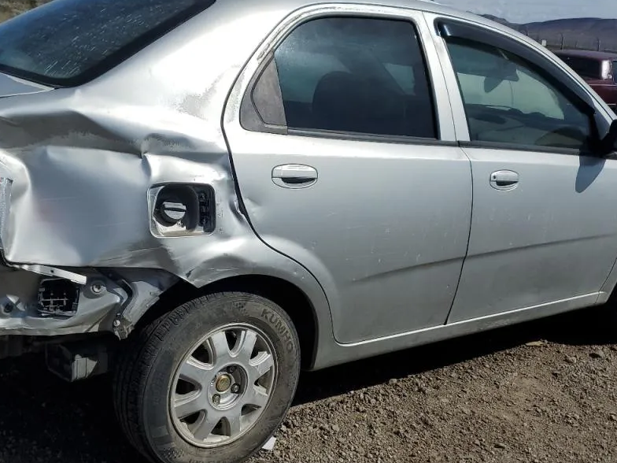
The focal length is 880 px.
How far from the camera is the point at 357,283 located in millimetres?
3503

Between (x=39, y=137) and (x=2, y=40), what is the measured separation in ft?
3.38

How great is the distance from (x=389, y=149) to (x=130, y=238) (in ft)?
3.90

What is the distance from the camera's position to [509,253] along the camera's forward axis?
4.06 metres

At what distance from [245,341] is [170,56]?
3.49ft

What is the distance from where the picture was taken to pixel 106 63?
3.03 m

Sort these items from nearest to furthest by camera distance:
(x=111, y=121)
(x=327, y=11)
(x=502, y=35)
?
1. (x=111, y=121)
2. (x=327, y=11)
3. (x=502, y=35)

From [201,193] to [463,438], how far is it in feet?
5.56

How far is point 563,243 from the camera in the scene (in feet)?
14.1

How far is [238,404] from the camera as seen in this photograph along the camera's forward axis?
3.29 m

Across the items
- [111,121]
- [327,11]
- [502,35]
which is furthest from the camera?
[502,35]

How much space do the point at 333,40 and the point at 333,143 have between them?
18.0 inches

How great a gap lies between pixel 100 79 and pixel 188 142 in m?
0.37

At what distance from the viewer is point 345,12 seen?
11.7 feet

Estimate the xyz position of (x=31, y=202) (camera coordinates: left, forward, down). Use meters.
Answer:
(0.87, 2.73, -0.09)

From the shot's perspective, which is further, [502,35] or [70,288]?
[502,35]

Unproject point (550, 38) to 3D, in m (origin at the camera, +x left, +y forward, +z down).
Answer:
(-16.64, 61.25, -13.31)

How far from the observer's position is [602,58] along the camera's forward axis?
575 inches

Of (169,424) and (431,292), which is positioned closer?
(169,424)

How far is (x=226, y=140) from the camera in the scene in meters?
3.04

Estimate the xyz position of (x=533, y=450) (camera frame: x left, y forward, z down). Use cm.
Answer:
(-96, 382, 93)

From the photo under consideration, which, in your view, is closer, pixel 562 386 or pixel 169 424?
pixel 169 424

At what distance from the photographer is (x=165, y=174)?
291 centimetres
